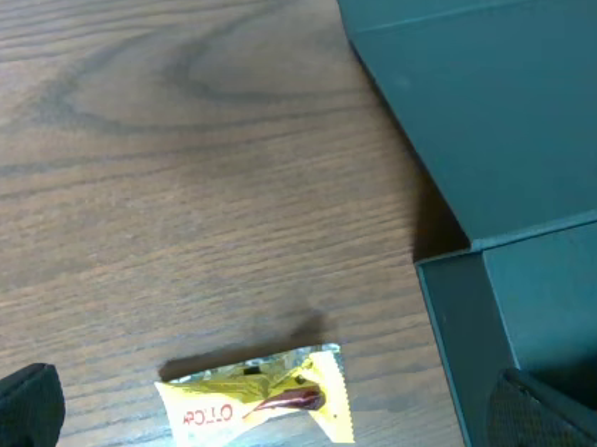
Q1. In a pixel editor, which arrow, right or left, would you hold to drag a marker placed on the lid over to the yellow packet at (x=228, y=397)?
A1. Left.

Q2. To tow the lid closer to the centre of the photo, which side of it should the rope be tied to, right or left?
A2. Left.

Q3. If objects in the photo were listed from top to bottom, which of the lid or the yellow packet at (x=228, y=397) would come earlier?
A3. The lid.

